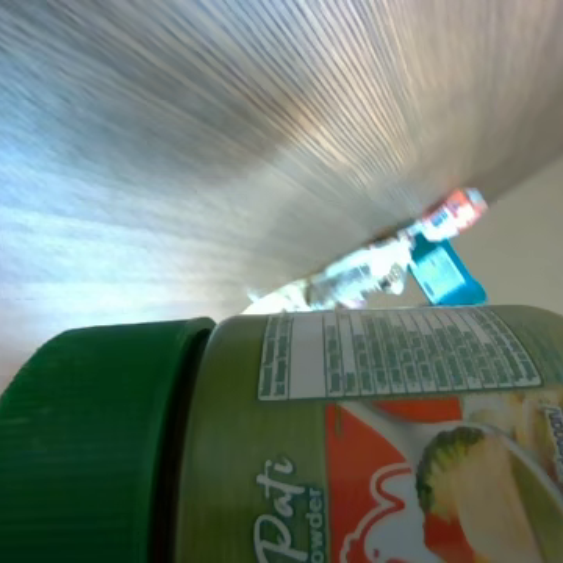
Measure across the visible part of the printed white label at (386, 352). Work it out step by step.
Physical size ≈ 3.7 cm
Endpoints: (263, 357), (523, 348)
Size in pixels = √((523 − 263)² + (357 − 348)²) = 260 px
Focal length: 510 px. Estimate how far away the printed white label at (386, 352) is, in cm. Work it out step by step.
Depth = focal length × physical size ÷ size in pixels = 510 × 3.7 ÷ 260 = 7.3 cm
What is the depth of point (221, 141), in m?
0.20
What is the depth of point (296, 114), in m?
0.22
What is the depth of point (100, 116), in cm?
15.3
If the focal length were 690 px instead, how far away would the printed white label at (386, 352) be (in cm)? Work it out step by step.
Depth = focal length × physical size ÷ size in pixels = 690 × 3.7 ÷ 260 = 9.8 cm
